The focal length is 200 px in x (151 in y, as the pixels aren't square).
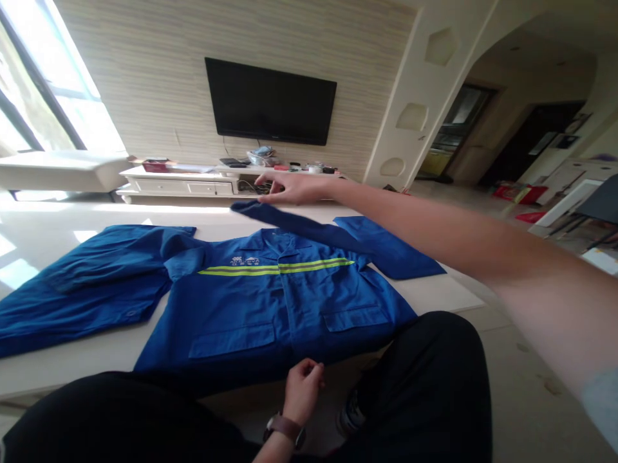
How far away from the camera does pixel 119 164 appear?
1721 mm

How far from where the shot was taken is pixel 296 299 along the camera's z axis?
0.533 m

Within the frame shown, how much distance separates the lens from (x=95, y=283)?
1.722ft

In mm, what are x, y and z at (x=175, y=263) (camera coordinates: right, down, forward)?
(-381, 123, 586)

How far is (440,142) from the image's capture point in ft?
14.802

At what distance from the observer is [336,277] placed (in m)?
0.629

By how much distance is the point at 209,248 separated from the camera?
706mm

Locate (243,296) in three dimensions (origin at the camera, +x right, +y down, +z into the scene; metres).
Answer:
(-0.174, 0.232, 0.541)

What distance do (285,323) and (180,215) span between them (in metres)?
2.040

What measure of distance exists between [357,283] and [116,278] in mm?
663

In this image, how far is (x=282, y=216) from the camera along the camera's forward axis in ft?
1.366

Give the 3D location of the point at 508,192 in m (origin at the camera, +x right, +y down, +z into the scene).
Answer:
(3.883, -0.995, 3.709)

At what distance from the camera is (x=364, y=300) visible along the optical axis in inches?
21.62

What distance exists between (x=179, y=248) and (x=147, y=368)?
378 mm

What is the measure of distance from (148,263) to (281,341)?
479 mm

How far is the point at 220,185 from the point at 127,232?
1.228 m

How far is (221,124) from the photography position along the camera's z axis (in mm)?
1859

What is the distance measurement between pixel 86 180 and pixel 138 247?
204.4cm
